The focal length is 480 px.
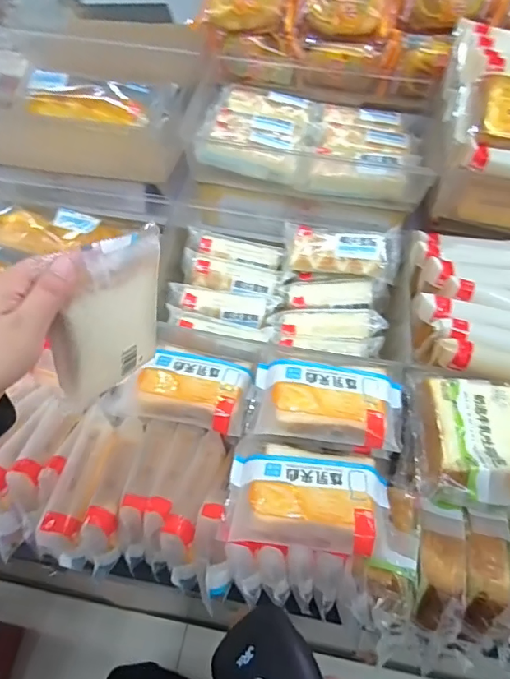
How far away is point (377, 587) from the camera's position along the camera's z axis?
1.271 ft

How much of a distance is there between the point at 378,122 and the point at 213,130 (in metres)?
0.225

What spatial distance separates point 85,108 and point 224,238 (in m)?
0.276

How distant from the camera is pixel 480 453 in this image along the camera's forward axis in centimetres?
41.8

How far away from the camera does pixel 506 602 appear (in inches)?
14.85

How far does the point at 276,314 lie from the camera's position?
61.2 centimetres

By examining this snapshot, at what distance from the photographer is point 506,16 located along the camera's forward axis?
59.7 cm

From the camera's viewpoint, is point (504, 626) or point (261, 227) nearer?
point (504, 626)

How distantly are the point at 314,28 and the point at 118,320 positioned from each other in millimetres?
505

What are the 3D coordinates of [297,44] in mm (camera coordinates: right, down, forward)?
(56, -391, 630)

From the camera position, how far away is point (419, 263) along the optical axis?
56.5 cm

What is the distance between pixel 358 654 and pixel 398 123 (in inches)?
24.26

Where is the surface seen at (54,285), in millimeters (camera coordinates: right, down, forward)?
(-130, -35, 309)

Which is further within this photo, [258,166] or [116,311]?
[258,166]

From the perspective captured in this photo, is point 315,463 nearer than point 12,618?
Yes

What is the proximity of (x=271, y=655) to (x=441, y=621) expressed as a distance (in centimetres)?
16.4

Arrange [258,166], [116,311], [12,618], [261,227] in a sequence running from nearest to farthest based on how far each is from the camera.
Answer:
[116,311] < [258,166] < [261,227] < [12,618]

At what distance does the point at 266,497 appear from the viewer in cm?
41.2

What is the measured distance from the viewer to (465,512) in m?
0.440

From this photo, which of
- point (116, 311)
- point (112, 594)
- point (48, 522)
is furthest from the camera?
point (112, 594)

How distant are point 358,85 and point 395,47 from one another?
0.206ft

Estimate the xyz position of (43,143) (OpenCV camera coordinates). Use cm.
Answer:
(-30.2, -28.0, 67.8)

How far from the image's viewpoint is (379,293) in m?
0.601
